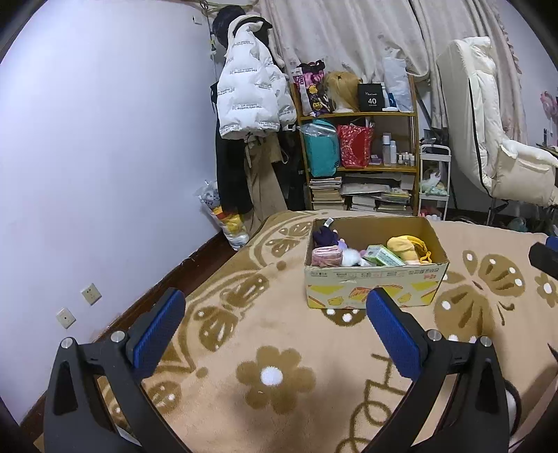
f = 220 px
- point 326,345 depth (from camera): 30.8 centimetres.
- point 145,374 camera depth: 5.6 centimetres.
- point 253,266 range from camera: 54.4 centimetres.
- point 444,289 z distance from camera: 32.9 centimetres.
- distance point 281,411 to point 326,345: 13.4 centimetres.
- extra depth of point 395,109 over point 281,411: 69.4 centimetres.
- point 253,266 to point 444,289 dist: 45.9 centimetres.
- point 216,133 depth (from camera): 116.9 centimetres.
